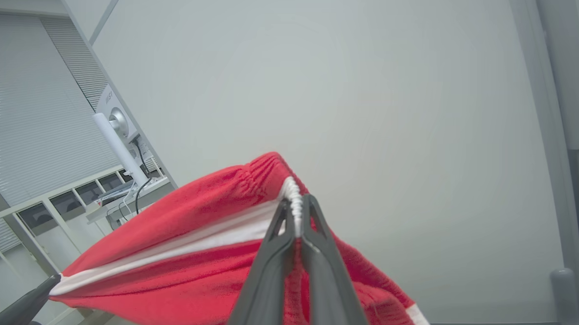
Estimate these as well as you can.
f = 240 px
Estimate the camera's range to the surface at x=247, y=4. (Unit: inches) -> About 19.2 inches
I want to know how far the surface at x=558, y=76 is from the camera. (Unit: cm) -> About 33.3 centimetres
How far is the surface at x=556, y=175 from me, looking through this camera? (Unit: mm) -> About 380 millimetres
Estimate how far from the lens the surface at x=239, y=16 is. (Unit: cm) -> About 50.5 centimetres
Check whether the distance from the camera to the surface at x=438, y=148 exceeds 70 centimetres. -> No
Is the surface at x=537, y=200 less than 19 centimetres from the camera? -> No
